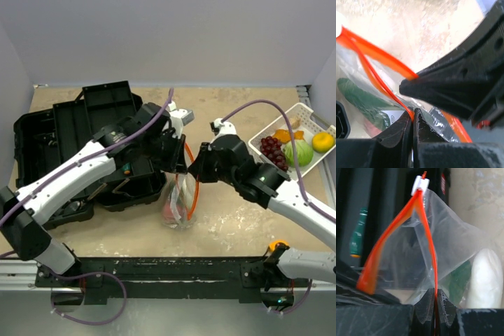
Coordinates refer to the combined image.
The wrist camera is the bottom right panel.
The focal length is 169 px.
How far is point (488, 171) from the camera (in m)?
0.412
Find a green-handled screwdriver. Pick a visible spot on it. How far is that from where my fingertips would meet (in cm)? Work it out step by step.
Where the fingertips would meet: pixel (435, 286), depth ≈ 14.6 cm
Green-handled screwdriver: pixel (357, 236), depth ≈ 27.2 cm
Ahead = object depth − fingertip depth = 27.2 − 14.6 = 12.6 cm
Right of the fingertips ≈ -13.0 cm
Down from the fingertips ≈ -4.9 cm
Straight-line distance = √(ahead² + right² + down²) = √(12.6² + (-13.0)² + (-4.9)²) = 18.8 cm
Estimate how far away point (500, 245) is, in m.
0.360
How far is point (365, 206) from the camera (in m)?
0.317
